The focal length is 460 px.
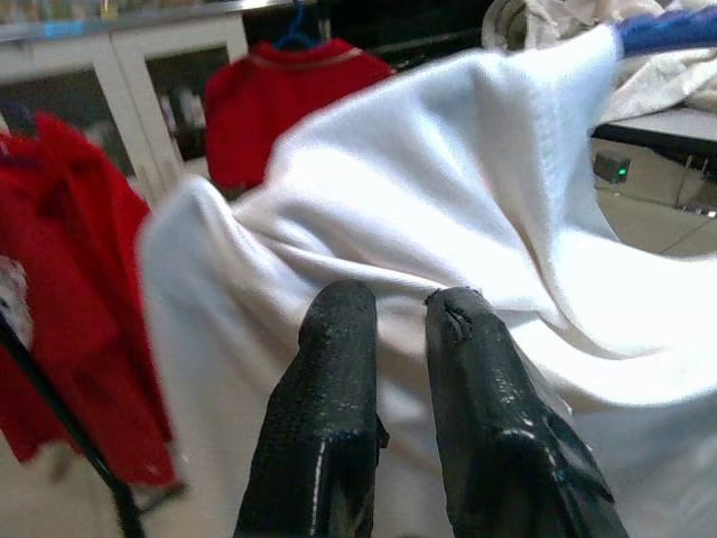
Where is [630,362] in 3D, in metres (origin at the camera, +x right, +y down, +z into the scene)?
(0.065, 0.022, 0.109)

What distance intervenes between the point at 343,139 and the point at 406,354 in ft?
0.168

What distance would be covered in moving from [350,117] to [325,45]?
82.9 centimetres

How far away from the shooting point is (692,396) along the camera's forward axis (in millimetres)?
103

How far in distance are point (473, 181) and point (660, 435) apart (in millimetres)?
78

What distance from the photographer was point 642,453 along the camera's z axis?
113mm

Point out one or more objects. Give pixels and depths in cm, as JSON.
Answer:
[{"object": "white shirt", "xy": [449, 192], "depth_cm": 10.5}]

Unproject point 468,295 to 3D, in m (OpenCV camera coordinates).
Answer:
(0.021, 0.005, 0.087)

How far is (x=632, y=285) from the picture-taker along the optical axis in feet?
0.424

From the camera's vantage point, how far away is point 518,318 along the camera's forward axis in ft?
0.363

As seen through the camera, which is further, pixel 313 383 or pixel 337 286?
pixel 337 286

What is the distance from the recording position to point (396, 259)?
105mm

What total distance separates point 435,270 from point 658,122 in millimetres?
712

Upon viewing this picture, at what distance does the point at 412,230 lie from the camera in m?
0.105

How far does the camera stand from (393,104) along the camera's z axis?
9.9cm

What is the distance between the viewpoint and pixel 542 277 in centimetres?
11.4

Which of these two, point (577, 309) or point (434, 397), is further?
point (577, 309)

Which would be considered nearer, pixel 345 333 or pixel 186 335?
pixel 345 333
